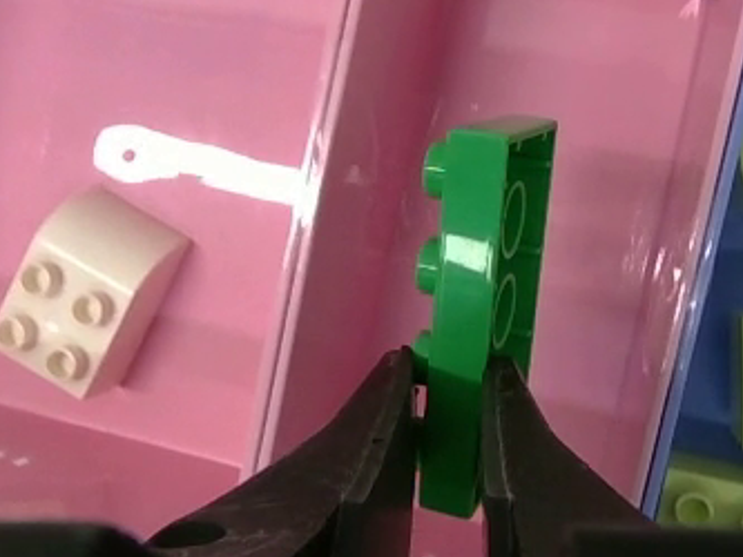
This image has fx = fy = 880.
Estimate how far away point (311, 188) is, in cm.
16.6
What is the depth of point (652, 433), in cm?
16.2
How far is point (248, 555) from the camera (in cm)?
6.6
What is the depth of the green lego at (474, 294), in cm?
14.1
